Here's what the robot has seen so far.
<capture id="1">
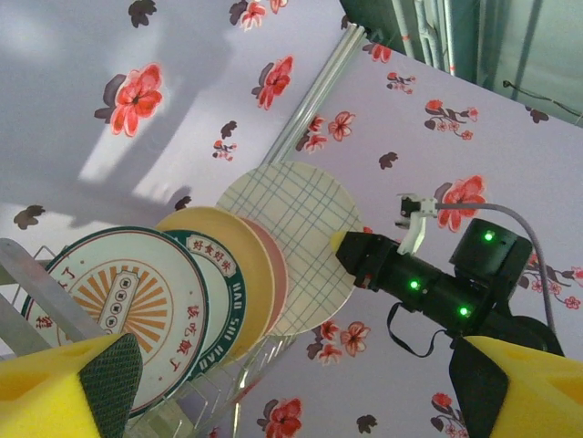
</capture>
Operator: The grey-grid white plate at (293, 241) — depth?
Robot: Approx. 53.0 centimetres.
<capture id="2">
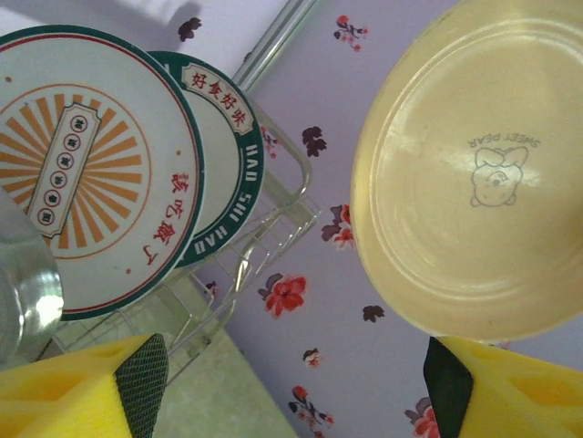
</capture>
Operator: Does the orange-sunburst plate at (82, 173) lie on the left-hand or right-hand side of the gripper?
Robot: Left.
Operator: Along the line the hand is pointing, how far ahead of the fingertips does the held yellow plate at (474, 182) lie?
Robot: Approx. 12.6 centimetres.
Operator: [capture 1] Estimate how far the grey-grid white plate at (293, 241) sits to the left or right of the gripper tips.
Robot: 0.5 centimetres to the left.
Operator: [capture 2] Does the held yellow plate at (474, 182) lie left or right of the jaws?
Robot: Right.
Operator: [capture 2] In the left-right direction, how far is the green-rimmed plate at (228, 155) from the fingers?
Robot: 5.7 centimetres to the left.
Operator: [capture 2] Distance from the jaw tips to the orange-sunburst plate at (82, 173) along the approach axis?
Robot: Approx. 14.3 centimetres.
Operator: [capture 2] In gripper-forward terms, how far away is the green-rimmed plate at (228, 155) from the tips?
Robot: Approx. 21.3 centimetres.
